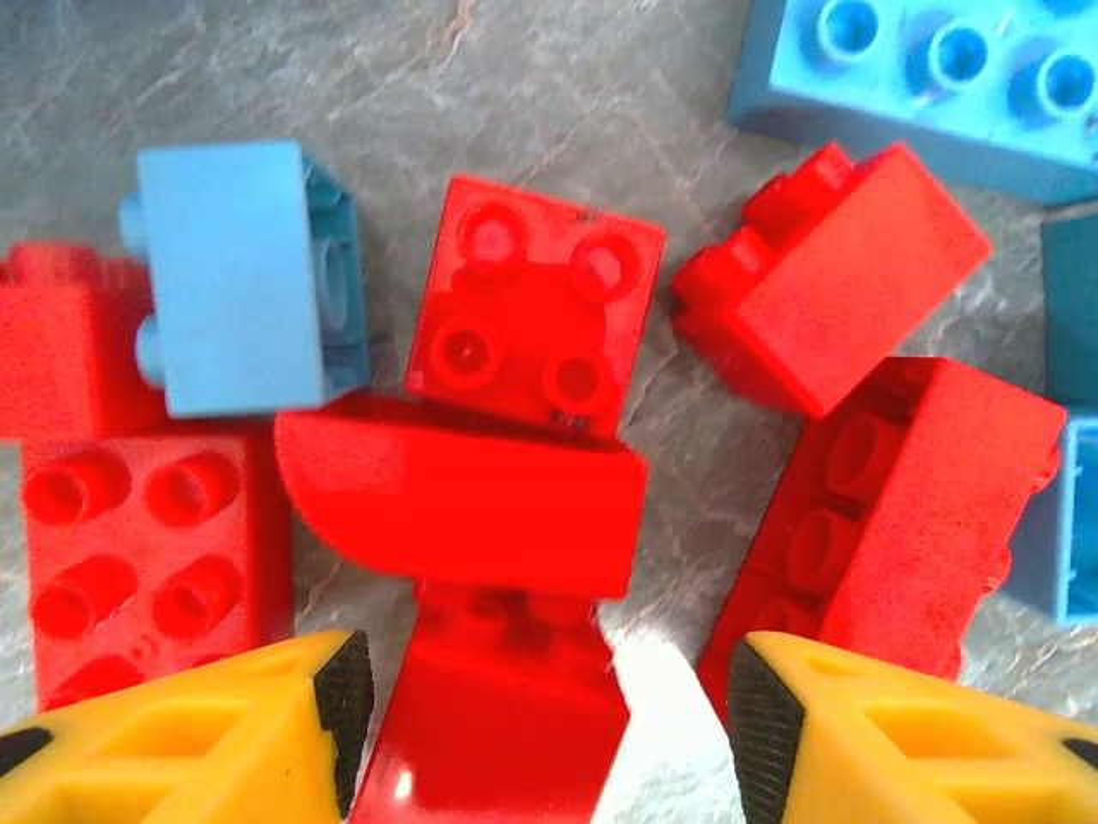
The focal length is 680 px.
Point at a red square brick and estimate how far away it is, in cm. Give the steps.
Position in the image: (536, 309)
Edges: (427, 280), (641, 334)
Size in the image = √((641 - 427)² + (334 - 280)²) = 221 px
True size ≈ 3.1 cm
Distance = focal length · true size / size in the image = 680 · 3.1 / 221 = 9.5 cm
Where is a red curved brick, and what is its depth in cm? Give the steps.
Position in the image: (455, 498)
Edges: (279, 463), (636, 530)
Size in the image = √((636 - 279)² + (530 - 463)²) = 363 px
True size ≈ 4.6 cm
Distance = focal length · true size / size in the image = 680 · 4.6 / 363 = 8.6 cm
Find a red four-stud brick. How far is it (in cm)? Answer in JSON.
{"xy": [146, 550], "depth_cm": 9.5}
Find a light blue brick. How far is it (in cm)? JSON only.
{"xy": [251, 277], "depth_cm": 8.1}
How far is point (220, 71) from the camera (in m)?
0.108
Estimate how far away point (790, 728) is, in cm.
7.3
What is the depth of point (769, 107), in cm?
10.3
